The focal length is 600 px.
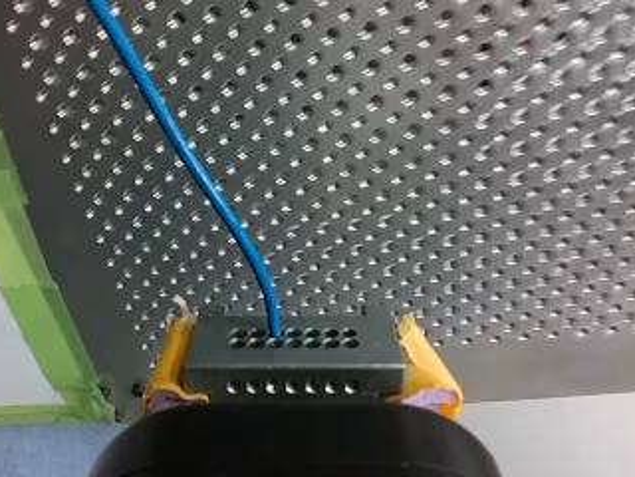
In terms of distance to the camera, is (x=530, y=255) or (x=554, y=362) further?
(x=554, y=362)

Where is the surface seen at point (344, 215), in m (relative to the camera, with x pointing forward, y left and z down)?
(0.386, -0.017, -0.015)

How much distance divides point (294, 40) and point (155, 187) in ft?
0.417

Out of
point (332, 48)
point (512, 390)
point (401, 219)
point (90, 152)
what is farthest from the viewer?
point (512, 390)

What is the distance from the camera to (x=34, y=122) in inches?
13.84

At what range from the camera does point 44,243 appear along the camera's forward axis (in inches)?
15.75

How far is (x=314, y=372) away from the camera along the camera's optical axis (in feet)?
0.357

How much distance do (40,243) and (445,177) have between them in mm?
272

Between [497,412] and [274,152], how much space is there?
11.33 inches

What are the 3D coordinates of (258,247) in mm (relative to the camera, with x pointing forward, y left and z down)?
(401, 40, 6)

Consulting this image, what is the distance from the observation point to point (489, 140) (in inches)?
14.08

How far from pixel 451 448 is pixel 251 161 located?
30.2 centimetres

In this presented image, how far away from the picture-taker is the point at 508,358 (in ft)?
1.493

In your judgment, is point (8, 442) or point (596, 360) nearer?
point (596, 360)

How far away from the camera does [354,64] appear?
0.333m

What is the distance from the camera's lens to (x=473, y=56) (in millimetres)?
331

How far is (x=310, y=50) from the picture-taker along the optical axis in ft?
1.080

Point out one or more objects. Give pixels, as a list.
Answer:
- cable (197, 169)
